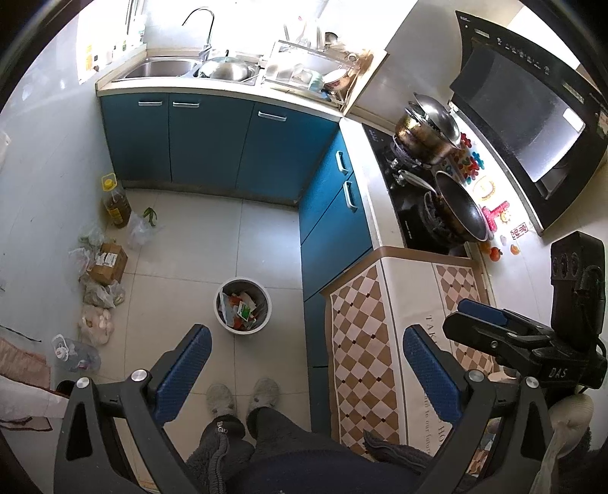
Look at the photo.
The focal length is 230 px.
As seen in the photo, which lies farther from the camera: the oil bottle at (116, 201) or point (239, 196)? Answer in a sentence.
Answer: Given the oil bottle at (116, 201) and point (239, 196), the farther one from the lens is point (239, 196).
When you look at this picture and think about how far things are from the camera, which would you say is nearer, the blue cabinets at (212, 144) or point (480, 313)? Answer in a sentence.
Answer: Between the blue cabinets at (212, 144) and point (480, 313), the one more in the foreground is point (480, 313).
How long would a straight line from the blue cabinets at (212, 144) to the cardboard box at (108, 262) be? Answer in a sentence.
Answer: The blue cabinets at (212, 144) and the cardboard box at (108, 262) are 0.815 metres apart.
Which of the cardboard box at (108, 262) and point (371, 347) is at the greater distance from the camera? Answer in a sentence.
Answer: Of the cardboard box at (108, 262) and point (371, 347), the more remote from the camera is the cardboard box at (108, 262).
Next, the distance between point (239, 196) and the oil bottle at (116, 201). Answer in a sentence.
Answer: A string stretched from point (239, 196) to the oil bottle at (116, 201) would measure 0.800 metres.
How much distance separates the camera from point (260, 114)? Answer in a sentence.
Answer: In this image, the depth of point (260, 114) is roughly 0.900 metres.
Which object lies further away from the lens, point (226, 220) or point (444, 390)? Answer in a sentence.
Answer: Comparing point (444, 390) and point (226, 220), the more distant object is point (226, 220).
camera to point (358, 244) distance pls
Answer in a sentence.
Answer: The depth at point (358, 244) is 0.765 metres.
